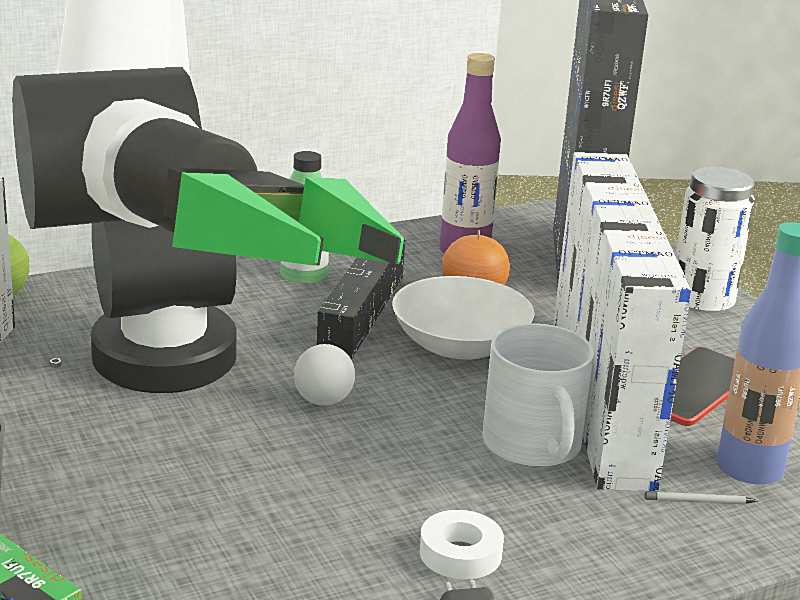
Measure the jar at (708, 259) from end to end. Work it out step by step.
Real span ≈ 15.6 cm
Opposite edges: (700, 311), (724, 167)
Apparent span = √((724 − 700)² + (311 − 167)²) = 146 px
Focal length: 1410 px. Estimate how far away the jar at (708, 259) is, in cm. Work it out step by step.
Distance = focal length × real span / apparent span = 1410 × 15.6 / 146 = 150.7 cm
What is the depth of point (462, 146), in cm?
156.4
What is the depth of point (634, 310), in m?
1.14
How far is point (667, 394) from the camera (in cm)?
117.4
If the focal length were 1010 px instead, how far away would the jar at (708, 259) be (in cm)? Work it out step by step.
Distance = focal length × real span / apparent span = 1010 × 15.6 / 146 = 107.9 cm
